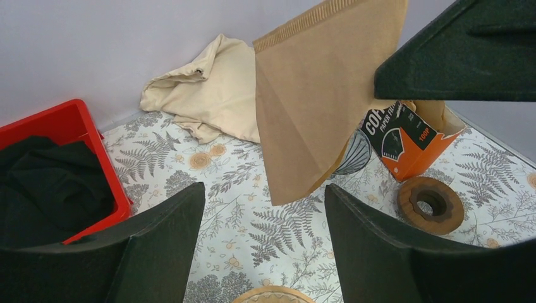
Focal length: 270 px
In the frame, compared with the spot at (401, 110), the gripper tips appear lower.
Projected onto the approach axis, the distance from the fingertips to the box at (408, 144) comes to 21.1 centimeters.
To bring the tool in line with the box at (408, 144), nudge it right.
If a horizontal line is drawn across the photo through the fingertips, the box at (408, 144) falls above it.
